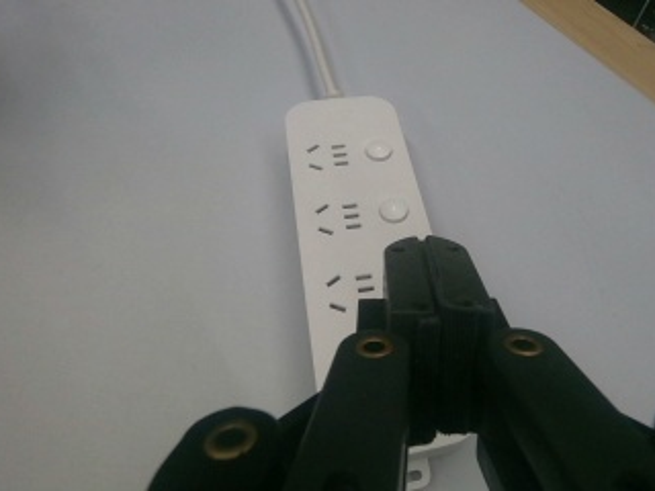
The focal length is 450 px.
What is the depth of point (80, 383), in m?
0.207
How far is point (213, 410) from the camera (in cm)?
20.6
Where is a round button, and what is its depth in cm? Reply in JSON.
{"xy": [394, 207], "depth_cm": 22.9}
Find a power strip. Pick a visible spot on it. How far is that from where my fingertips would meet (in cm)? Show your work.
Where the fingertips would meet: at (409, 271), depth ≈ 11.2 cm
Power strip: at (357, 201), depth ≈ 23.2 cm
Forward = object depth - fingertip depth = 23.2 - 11.2 = 12.0 cm
Right of the fingertips ≈ -1.8 cm
Down from the fingertips ≈ -2.9 cm
Total distance = √(forward² + right² + down²) = √(12.0² + (-1.8)² + (-2.9)²) = 12.5 cm
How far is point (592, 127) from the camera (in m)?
0.316
